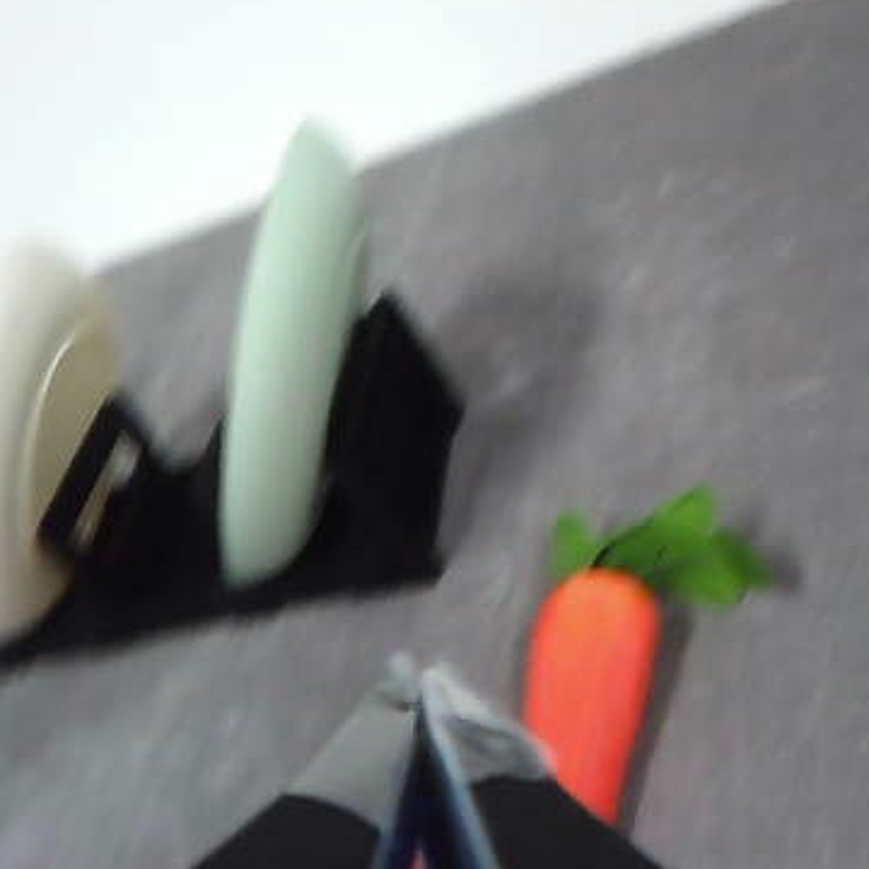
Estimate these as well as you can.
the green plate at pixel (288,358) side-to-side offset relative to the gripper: 4.5 centimeters left.
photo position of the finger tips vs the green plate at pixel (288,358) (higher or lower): Lower.
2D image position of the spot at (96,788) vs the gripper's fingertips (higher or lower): Lower.
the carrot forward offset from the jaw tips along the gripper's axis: 19.4 centimeters.
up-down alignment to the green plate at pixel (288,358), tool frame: 2.2 centimeters down.
